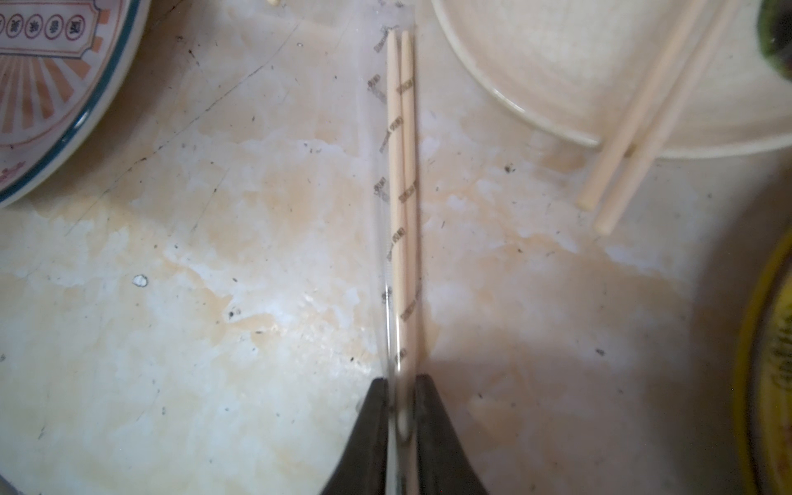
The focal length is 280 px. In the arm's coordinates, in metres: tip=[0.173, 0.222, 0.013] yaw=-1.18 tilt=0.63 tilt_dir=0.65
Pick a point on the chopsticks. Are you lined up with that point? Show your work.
Chopsticks: pixel (403, 171)
Going straight down, the gripper lands at: (402, 396)
Gap right in the image: about 0.001 m
Gap up in the image: about 0.076 m
Image right, in the arm's axes = (cos(yaw), sin(yaw)) = (cos(-1.18), sin(-1.18)) = (0.381, -0.925)
Image up, in the arm's axes = (-sin(yaw), cos(yaw)) = (0.925, 0.381)
Move = gap right * image right + gap up * image up = 0.001 * (0.381, -0.925) + 0.076 * (0.925, 0.381) = (0.071, 0.028) m
New position = tip + move = (0.173, 0.222) + (0.071, 0.028) = (0.244, 0.250) m
Distance to move = sqrt(0.071^2 + 0.028^2) = 0.076 m
Lined up (within 0.02 m)? 0.076 >= 0.02, so no
